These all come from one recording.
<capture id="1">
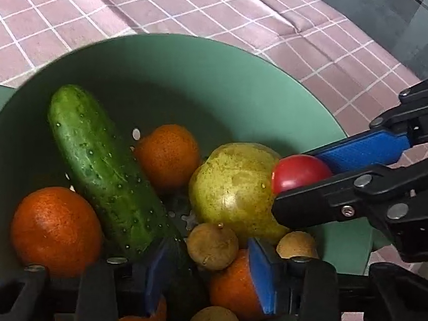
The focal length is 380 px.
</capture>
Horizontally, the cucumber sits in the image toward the left.
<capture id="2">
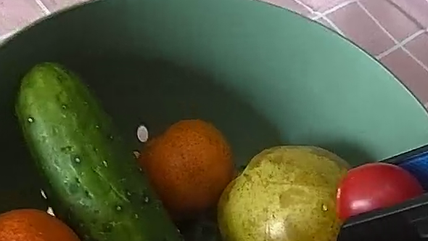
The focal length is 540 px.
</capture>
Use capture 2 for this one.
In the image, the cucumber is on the left.
